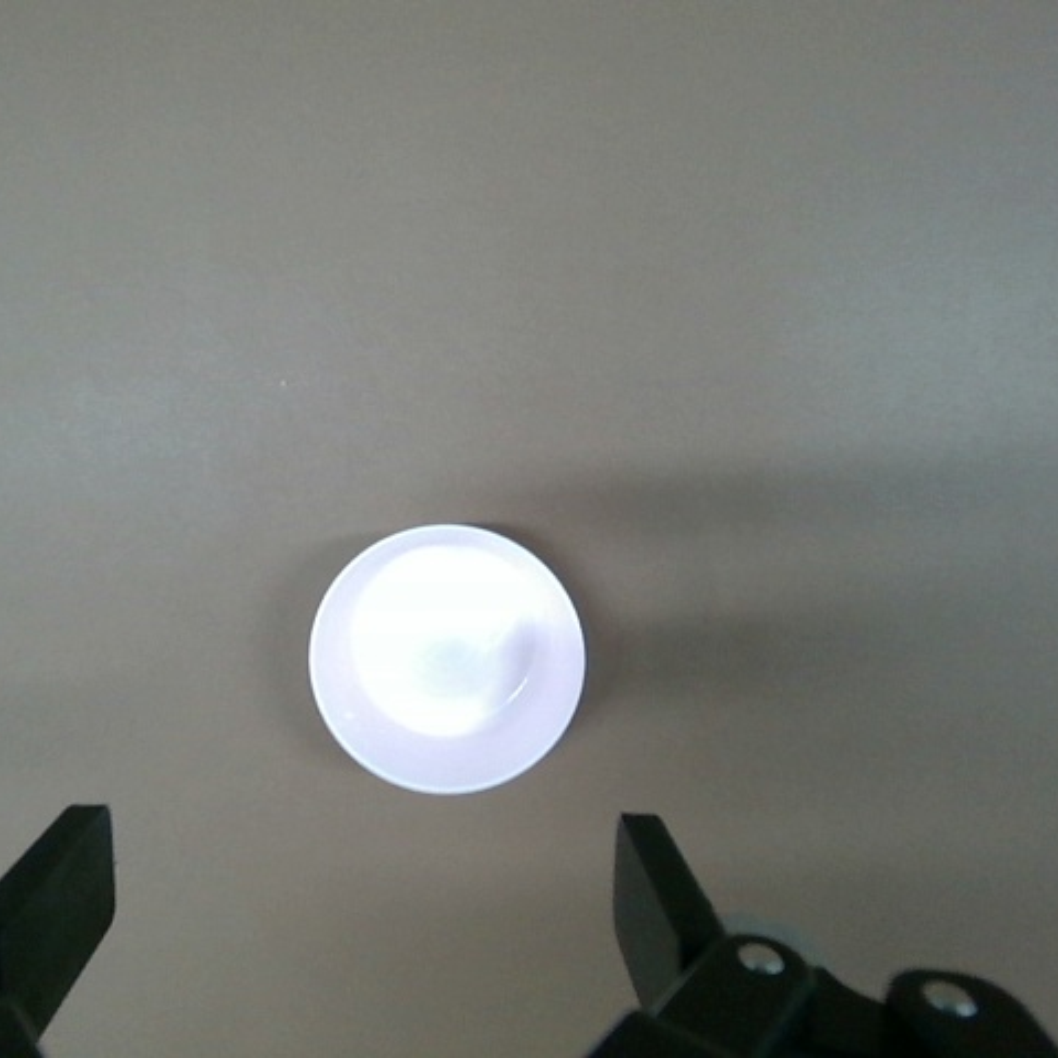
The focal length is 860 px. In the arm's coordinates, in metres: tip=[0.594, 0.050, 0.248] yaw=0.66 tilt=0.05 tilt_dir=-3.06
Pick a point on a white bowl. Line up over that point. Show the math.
White bowl: pixel (448, 638)
Going straight down, the gripper lands at: (421, 637)
Offset right in the picture ≈ 0.013 m
Offset up in the picture ≈ -0.001 m
Picture right, in the arm's axes = (cos(yaw), sin(yaw)) = (cos(0.66), sin(0.66)) = (0.790, 0.613)
Picture up, in the arm's axes = (-sin(yaw), cos(yaw)) = (-0.613, 0.790)
Move = offset right × picture right + offset up × picture up = 0.013 × (0.790, 0.613) + (-0.001) × (-0.613, 0.790) = (0.011, 0.007) m
New position = tip + move = (0.594, 0.050) + (0.011, 0.007) = (0.605, 0.057) m
Distance to move = √(0.011² + 0.007²) = 0.013 m
Lined up before moving (within 0.02 m)? 0.013 < 0.02, so yes
